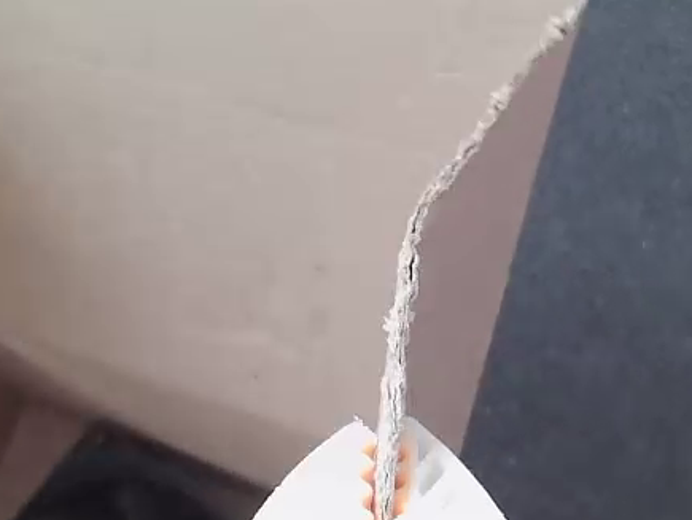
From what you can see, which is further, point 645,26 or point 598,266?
point 645,26

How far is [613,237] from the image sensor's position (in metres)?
0.324

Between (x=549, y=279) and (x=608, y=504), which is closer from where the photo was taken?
(x=608, y=504)

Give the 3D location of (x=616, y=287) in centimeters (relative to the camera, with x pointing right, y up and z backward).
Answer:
(10.0, -0.9, -31.5)

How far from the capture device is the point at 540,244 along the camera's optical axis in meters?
0.325

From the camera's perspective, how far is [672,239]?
1.054 ft

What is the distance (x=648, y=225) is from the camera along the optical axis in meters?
0.325

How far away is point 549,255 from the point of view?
0.322 m

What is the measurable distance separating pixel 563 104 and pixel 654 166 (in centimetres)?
4.6

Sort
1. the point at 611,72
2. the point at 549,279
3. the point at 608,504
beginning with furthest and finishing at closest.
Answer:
the point at 611,72 → the point at 549,279 → the point at 608,504

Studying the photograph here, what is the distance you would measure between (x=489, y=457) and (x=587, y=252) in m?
0.088

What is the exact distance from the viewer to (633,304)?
31.1 cm

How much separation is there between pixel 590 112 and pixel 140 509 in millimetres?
235

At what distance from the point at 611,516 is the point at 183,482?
0.144 m

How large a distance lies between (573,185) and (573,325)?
59 millimetres

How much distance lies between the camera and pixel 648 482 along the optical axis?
0.282 m

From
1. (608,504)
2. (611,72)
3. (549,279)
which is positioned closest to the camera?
(608,504)

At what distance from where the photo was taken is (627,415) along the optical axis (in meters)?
0.293

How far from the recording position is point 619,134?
0.344m

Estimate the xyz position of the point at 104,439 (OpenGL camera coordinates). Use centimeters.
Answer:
(-8.1, -5.9, -27.7)

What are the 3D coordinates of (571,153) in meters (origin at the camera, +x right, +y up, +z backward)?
(0.090, 0.044, -0.341)

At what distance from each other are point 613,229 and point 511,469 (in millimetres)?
102
